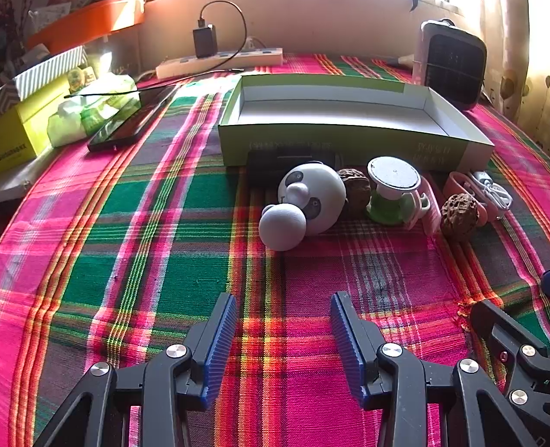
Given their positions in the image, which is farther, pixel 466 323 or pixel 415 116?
pixel 415 116

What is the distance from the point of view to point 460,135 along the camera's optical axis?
0.225m

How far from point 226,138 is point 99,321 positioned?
0.481 ft

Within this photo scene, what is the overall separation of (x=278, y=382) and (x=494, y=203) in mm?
186

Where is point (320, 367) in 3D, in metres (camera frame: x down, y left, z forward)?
(0.063, -0.020, 0.103)

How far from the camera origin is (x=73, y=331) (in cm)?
11.2

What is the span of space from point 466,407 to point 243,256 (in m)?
0.127

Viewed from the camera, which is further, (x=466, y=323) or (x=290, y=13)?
(x=290, y=13)

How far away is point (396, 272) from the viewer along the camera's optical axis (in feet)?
0.443

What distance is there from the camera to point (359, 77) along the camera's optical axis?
0.273 m

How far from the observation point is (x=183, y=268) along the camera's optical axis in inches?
5.60

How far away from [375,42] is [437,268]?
0.635m

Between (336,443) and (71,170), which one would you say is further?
(71,170)

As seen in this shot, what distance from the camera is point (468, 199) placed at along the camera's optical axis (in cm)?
13.5

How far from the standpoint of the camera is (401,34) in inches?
19.36

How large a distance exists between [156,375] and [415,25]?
78.5 centimetres

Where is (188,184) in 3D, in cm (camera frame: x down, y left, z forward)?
(-2.9, 6.6, 19.3)

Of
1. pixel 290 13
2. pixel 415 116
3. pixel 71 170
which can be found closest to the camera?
pixel 71 170

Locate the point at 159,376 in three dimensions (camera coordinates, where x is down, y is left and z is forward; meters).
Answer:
(0.043, 0.033, 0.062)

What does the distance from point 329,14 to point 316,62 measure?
0.176 m

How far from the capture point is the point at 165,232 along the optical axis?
161 mm

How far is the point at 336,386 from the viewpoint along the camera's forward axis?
9.7 cm

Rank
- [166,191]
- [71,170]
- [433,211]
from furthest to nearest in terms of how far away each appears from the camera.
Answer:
1. [71,170]
2. [166,191]
3. [433,211]
